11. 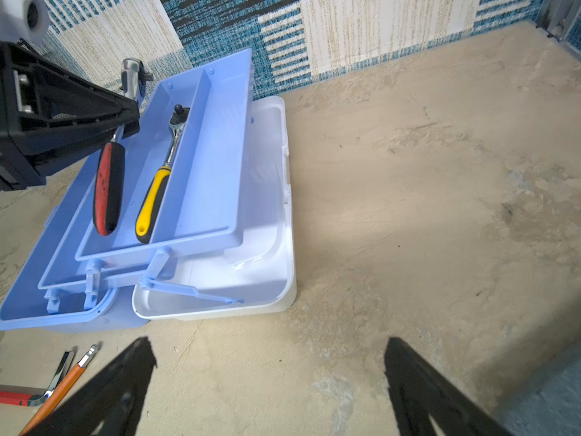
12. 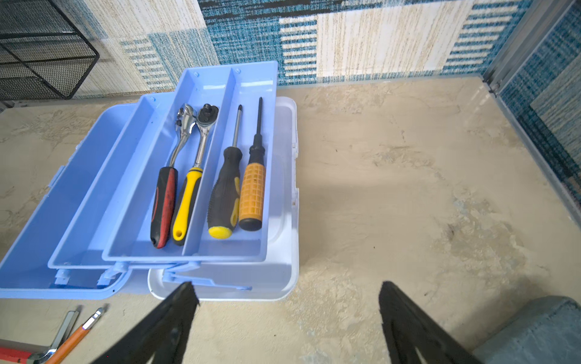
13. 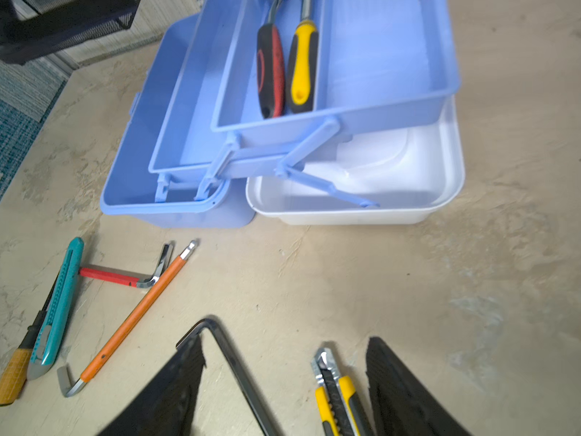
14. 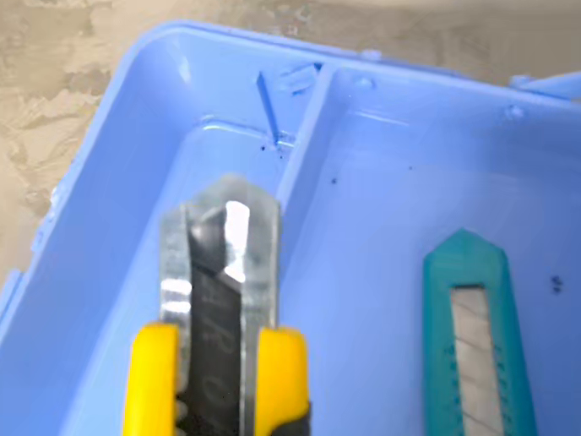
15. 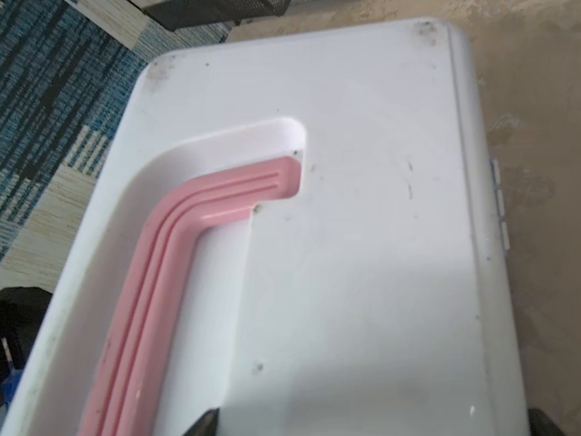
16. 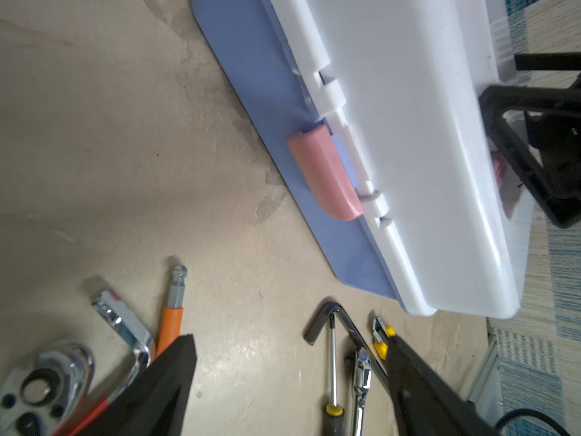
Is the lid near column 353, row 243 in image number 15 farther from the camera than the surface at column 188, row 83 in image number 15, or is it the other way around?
The surface at column 188, row 83 in image number 15 is deeper.
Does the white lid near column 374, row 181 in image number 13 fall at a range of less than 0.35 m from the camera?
Yes.
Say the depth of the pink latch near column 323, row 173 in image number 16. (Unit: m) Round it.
Maybe 0.13 m.
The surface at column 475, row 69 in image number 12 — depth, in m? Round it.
It's about 0.42 m away.
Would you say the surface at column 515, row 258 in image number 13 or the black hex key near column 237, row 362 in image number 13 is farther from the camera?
It's the black hex key near column 237, row 362 in image number 13.
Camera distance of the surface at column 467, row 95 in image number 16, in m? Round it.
Roughly 0.10 m from the viewpoint.
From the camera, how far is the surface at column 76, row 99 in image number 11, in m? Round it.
Depth: 0.17 m.
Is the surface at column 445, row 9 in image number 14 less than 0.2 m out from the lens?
No.
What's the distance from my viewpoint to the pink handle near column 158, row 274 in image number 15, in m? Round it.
Close to 0.13 m.
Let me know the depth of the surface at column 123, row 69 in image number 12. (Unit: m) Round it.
Close to 0.47 m.
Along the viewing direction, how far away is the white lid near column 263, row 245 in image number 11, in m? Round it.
The white lid near column 263, row 245 in image number 11 sits about 0.27 m away.
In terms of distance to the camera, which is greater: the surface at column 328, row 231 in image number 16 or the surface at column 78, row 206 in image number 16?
The surface at column 328, row 231 in image number 16, by depth.
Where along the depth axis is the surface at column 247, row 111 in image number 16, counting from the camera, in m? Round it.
Its depth is about 0.17 m.
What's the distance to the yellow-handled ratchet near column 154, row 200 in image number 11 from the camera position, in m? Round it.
I'd estimate 0.18 m.
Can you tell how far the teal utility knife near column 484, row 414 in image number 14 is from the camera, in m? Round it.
About 0.17 m from the camera.
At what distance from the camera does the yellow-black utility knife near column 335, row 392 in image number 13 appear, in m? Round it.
About 0.18 m from the camera.
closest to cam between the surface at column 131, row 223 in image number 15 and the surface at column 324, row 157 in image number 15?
That would be the surface at column 324, row 157 in image number 15.
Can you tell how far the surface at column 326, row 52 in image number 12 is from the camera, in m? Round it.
0.41 m.
